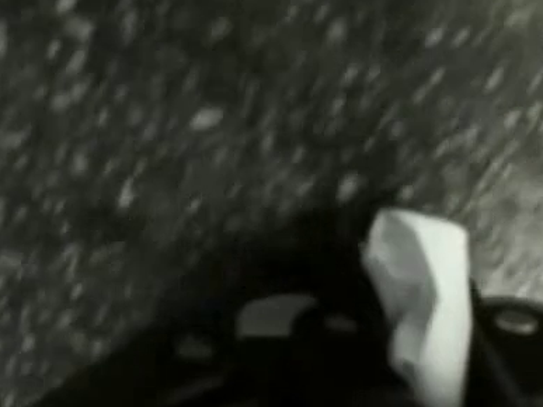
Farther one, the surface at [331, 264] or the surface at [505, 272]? the surface at [505, 272]
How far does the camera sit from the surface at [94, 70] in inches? 5.8 inches
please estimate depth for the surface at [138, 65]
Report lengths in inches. 5.8 inches
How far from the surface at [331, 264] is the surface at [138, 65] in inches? 1.6 inches
